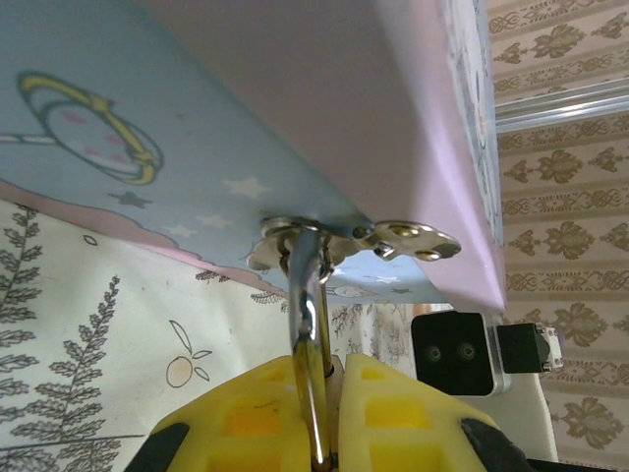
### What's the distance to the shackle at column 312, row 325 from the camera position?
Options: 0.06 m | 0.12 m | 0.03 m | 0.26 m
0.06 m

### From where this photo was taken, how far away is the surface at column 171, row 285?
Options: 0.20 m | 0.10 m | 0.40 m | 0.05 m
0.10 m

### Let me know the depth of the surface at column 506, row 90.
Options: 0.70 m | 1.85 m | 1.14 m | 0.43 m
0.70 m

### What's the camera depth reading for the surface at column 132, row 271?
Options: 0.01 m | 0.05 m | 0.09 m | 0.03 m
0.09 m

